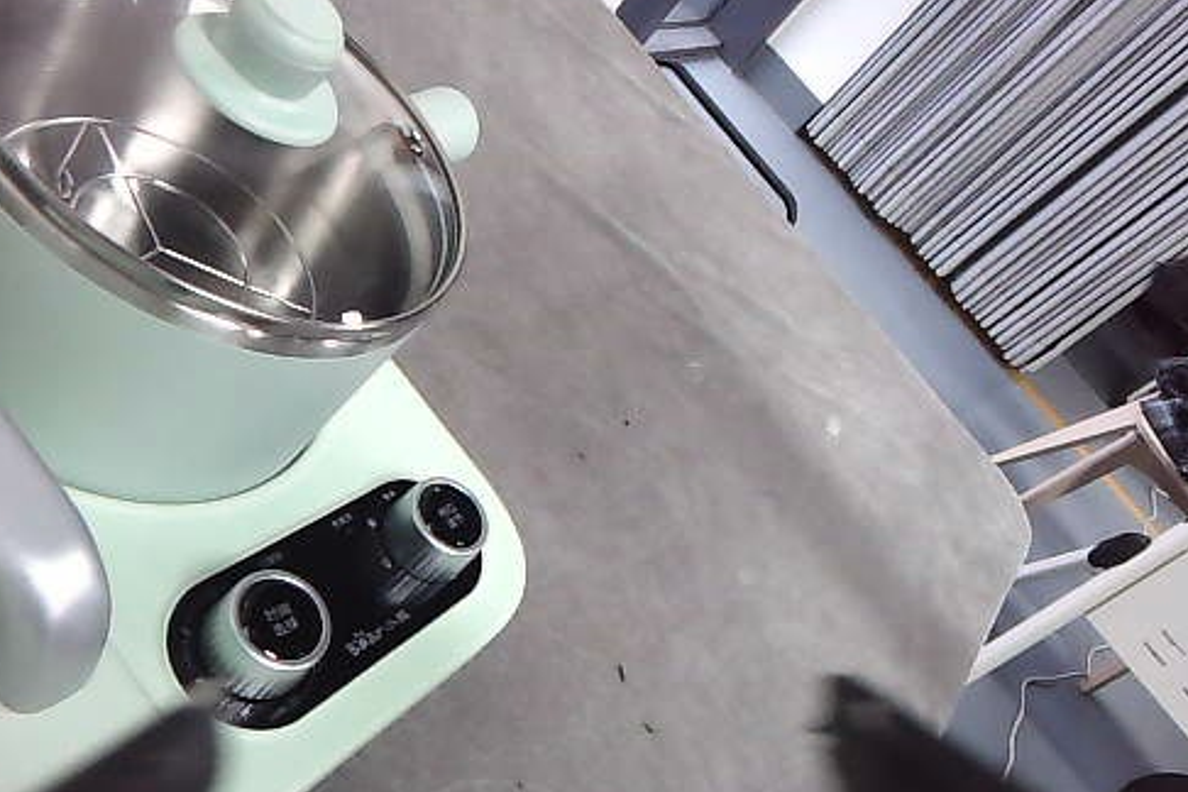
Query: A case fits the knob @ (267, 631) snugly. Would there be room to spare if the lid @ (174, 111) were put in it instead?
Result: no
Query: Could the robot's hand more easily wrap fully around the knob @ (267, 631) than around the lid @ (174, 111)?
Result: yes
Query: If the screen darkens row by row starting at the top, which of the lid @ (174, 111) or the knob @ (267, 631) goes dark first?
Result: the lid
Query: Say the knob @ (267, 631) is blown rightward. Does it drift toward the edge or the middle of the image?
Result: the middle
